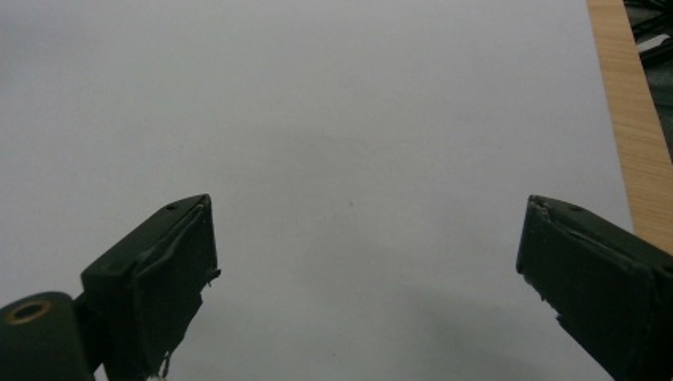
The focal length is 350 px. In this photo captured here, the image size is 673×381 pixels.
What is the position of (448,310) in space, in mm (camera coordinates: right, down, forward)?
(42, 45, 128)

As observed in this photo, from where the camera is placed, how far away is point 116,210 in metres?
0.154

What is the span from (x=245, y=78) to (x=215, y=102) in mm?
24

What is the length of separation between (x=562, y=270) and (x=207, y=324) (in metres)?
0.115

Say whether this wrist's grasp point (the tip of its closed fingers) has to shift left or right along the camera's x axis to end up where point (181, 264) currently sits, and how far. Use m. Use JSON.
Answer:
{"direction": "left", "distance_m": 0.042}

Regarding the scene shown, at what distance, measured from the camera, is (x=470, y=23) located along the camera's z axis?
223mm

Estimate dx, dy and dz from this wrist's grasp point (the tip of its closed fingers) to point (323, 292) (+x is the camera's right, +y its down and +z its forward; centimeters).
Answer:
(-1.4, 3.3, 2.0)

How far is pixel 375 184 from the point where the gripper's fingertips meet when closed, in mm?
47

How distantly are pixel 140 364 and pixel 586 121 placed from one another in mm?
210

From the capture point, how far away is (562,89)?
18.8 cm

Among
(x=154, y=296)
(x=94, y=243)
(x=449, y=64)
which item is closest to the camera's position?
(x=154, y=296)

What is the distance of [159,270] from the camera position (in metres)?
0.065

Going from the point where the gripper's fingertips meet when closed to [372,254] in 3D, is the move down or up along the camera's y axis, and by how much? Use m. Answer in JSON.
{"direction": "down", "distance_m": 0.020}

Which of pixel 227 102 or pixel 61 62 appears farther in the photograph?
pixel 61 62

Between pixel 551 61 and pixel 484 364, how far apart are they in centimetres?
17.6

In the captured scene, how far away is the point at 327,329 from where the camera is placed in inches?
4.94

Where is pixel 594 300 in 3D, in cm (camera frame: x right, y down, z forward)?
(5.3, 2.3, 7.0)

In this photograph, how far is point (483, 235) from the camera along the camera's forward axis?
0.144 metres

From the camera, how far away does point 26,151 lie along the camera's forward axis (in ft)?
0.571

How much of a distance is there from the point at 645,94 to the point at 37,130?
35.2 centimetres

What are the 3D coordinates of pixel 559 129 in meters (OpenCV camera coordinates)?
(0.113, -0.031, 0.173)

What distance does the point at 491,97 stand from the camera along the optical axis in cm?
18.6

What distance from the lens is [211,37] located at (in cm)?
22.2

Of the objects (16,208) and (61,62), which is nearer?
(16,208)

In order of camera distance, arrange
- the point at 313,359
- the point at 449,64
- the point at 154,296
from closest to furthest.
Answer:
1. the point at 154,296
2. the point at 313,359
3. the point at 449,64

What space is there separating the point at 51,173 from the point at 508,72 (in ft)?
0.808

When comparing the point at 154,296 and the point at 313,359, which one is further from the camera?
the point at 313,359
